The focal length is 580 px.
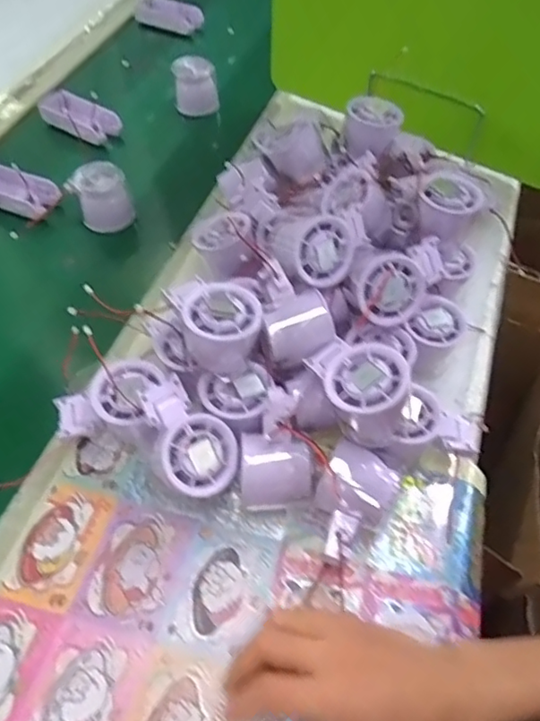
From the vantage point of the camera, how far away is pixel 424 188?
52.5cm

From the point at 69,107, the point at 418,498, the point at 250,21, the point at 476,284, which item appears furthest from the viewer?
the point at 250,21

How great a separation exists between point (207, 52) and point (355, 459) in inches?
30.06

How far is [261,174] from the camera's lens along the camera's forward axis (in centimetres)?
60.8

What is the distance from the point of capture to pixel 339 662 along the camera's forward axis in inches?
13.43

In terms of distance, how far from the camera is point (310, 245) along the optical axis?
479 millimetres

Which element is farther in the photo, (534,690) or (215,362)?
(215,362)

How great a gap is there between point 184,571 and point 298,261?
0.260m

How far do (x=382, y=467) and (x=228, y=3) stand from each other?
2.941ft

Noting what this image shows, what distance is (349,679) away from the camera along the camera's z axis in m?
0.332

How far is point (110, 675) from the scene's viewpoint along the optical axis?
1.242 ft

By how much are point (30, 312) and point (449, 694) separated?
54.8cm

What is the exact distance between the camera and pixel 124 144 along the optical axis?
2.570 ft

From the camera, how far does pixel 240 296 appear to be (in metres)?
0.445

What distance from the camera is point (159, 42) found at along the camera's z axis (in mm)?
941

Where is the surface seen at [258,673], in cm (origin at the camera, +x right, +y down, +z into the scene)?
(-0.7, 19.3, 35.1)

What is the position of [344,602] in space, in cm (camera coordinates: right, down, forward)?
(5.4, 17.5, 41.1)

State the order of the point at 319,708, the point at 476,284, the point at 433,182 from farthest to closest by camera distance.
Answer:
1. the point at 476,284
2. the point at 433,182
3. the point at 319,708

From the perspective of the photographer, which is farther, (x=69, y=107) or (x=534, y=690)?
(x=69, y=107)

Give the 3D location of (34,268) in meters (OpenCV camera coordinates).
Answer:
(-0.265, -0.104, 0.661)

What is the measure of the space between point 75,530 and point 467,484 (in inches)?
12.30

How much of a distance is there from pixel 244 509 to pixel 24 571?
165 millimetres

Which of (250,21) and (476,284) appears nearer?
(476,284)
